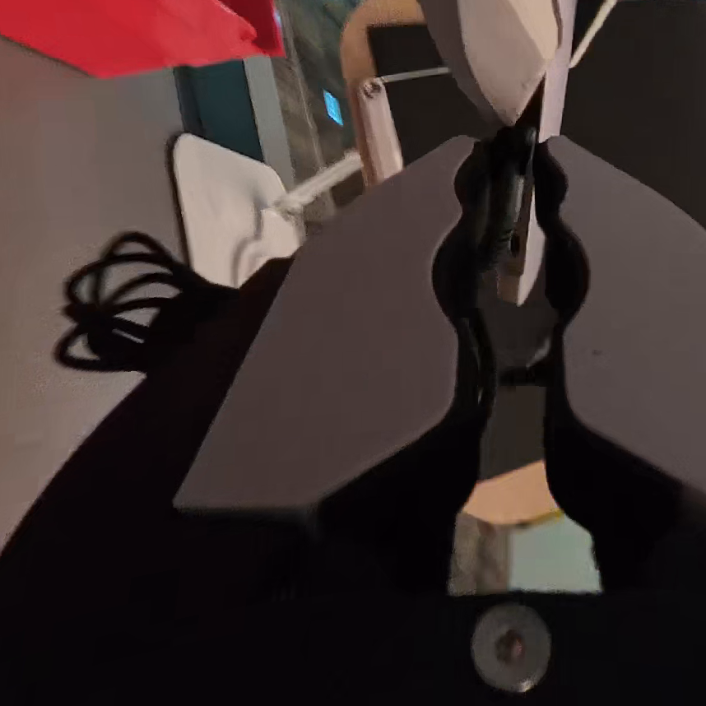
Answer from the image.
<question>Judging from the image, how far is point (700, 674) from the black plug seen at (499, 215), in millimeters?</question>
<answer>Roughly 97 mm in a straight line.</answer>
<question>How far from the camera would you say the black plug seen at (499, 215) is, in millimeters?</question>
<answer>It's 133 mm away.</answer>
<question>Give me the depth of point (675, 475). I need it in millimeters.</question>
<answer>About 66 mm from the camera.</answer>
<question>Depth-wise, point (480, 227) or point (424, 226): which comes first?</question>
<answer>The nearer one is point (424, 226).</answer>
